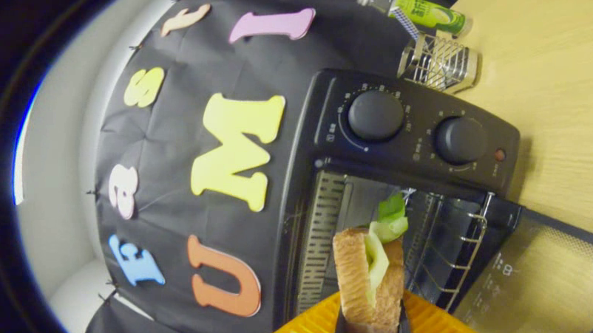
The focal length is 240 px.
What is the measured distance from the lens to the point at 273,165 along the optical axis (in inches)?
25.13

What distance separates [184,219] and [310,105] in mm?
774

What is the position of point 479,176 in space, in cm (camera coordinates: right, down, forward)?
(11.4, 0.3, 12.2)

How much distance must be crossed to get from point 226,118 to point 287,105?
0.691 ft

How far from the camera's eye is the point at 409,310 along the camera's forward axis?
8.6 centimetres

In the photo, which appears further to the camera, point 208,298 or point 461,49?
point 208,298

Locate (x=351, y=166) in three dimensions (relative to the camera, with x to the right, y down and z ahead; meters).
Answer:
(0.032, 0.000, 0.140)

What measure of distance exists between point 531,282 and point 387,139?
0.156 metres

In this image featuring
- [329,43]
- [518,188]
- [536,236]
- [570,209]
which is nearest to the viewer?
[570,209]

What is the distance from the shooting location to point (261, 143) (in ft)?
2.162

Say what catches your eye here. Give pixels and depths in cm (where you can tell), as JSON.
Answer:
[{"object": "small wire basket", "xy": [439, 62]}, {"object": "orange ribbed plate", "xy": [436, 330], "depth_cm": 6.4}, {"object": "sandwich", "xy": [369, 282], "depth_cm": 9.2}, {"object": "toaster oven", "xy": [402, 171], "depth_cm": 13.4}, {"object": "wire rack", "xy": [454, 253]}, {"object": "green-labelled bottle", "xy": [420, 11]}]

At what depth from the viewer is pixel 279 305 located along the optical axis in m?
0.161

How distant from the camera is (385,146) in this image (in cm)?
13.0

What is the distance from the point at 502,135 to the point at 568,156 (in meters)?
0.056

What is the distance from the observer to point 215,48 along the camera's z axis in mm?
755

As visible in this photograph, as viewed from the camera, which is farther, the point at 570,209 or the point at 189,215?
the point at 189,215

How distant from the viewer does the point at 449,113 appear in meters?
0.122

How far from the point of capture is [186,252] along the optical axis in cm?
75.5
